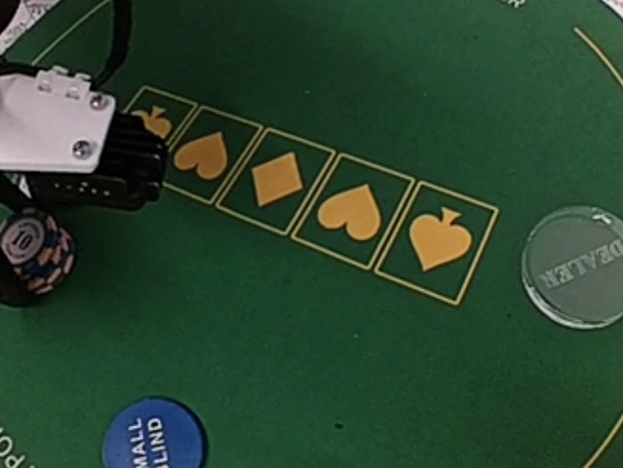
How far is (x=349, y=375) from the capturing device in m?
0.283

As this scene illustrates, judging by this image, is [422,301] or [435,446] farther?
[422,301]

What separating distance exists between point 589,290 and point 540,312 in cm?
2.6

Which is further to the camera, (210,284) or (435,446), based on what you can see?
(210,284)

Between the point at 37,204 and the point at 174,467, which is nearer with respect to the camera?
the point at 174,467

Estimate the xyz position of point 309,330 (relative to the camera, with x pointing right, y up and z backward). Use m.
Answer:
(-0.001, -0.044, -0.296)

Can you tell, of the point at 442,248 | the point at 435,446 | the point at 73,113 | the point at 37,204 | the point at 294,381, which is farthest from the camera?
the point at 37,204

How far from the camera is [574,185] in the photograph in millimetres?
313

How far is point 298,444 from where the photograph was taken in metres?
0.272

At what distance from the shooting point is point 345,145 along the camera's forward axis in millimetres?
343

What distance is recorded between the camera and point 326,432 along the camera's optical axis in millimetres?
272

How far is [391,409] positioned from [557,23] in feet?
0.833

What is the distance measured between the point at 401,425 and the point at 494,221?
0.109 metres

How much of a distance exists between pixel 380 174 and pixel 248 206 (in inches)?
2.73

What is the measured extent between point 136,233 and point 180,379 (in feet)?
0.282

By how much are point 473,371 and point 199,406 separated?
123mm

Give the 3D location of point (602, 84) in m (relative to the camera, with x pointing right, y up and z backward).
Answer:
(0.167, 0.084, -0.340)

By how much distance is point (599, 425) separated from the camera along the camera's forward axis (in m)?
0.255

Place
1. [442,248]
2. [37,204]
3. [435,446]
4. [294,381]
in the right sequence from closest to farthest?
[435,446] < [294,381] < [442,248] < [37,204]

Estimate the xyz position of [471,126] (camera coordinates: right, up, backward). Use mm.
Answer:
(86, 57, -338)

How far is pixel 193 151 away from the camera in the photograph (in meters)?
0.355

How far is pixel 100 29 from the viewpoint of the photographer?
418 millimetres

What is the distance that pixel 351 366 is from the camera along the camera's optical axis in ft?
0.937
